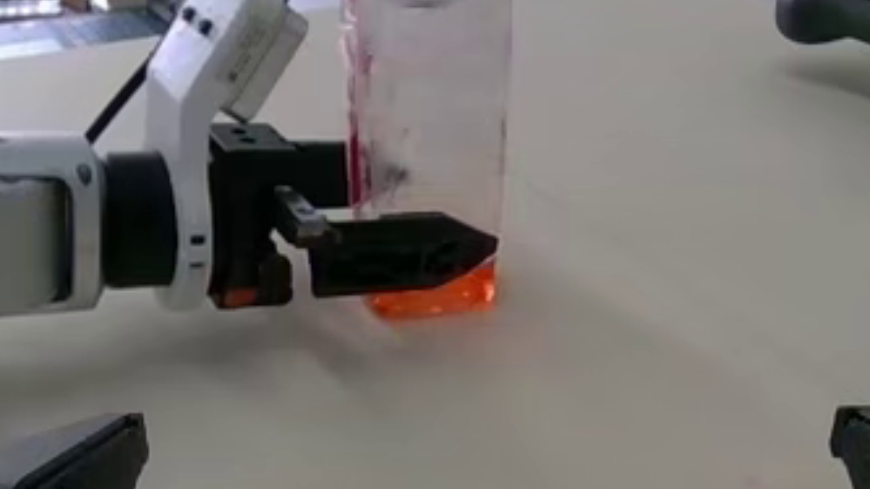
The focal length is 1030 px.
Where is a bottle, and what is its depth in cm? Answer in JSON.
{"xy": [429, 6], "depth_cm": 35.6}
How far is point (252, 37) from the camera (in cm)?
34.1
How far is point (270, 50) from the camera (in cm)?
35.1
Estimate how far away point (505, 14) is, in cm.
37.2
